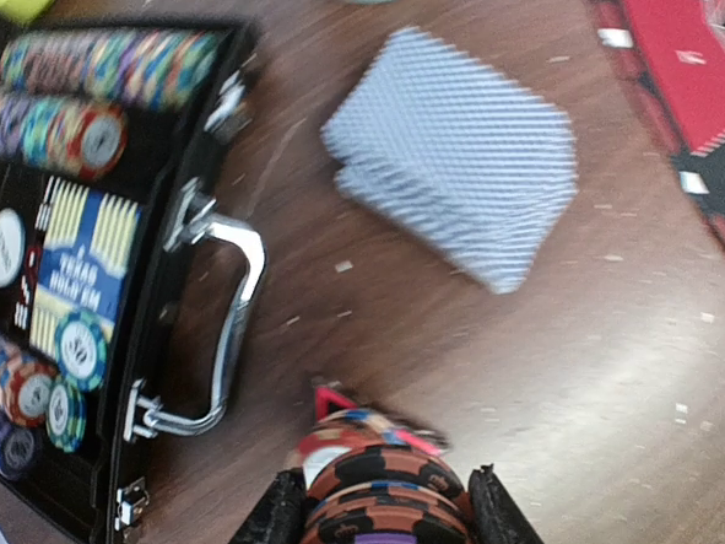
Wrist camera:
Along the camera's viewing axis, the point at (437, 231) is 161 mm out.
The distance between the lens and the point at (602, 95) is 181 mm.
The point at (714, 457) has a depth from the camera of 158 mm.
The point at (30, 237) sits 203 mm from the camera.
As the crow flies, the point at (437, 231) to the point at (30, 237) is 244 mm.
